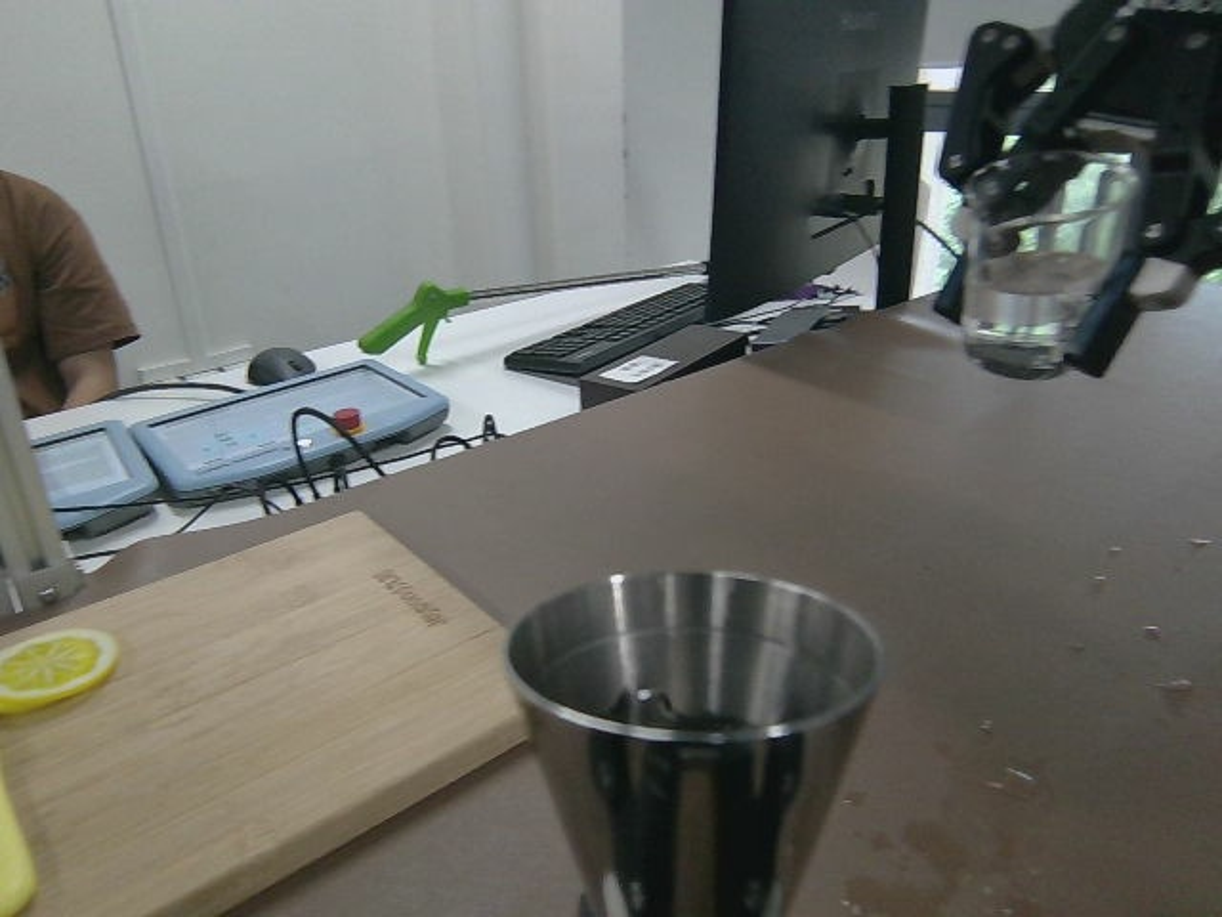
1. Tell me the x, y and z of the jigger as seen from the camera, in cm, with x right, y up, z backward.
(1.3, -5.2, -15.0)
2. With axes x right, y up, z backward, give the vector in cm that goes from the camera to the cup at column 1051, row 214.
(13.9, 7.9, -28.1)
